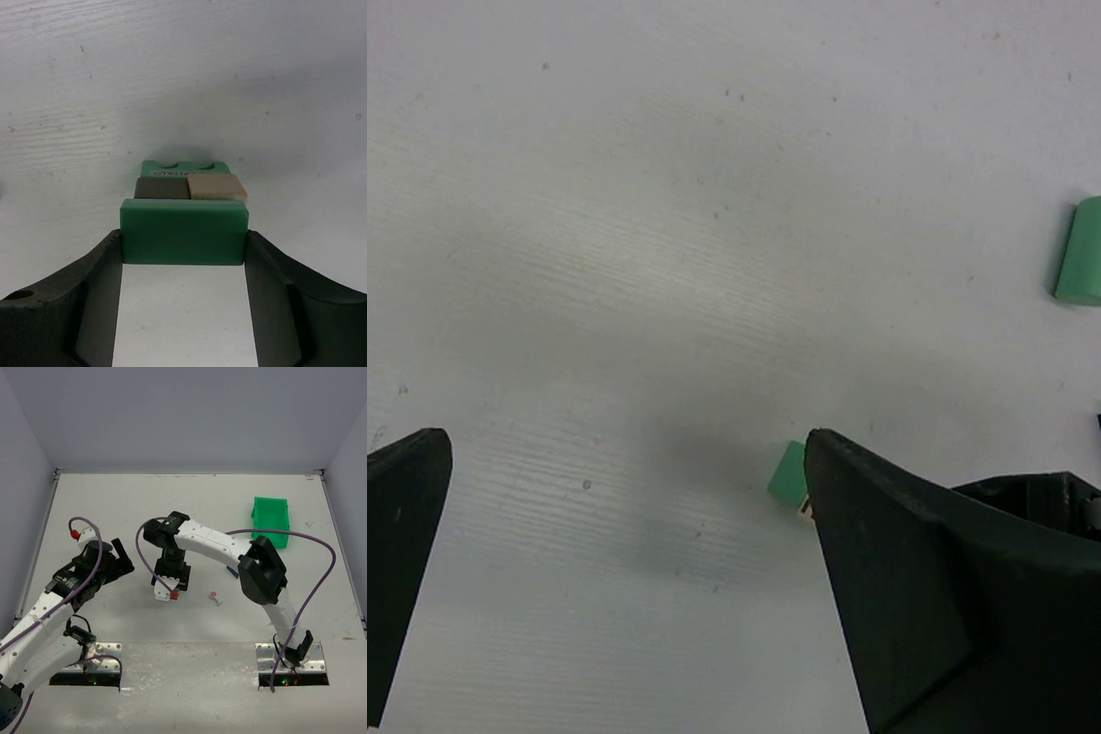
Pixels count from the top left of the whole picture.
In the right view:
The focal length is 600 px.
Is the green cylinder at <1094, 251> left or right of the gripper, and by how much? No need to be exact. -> Something like 26 centimetres to the right.
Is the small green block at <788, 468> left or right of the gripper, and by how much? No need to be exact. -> Something like 8 centimetres to the right.
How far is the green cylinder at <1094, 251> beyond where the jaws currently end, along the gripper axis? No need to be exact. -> 20 centimetres from the fingertips.
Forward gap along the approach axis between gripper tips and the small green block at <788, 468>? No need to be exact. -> Roughly 8 centimetres ahead of the tips.
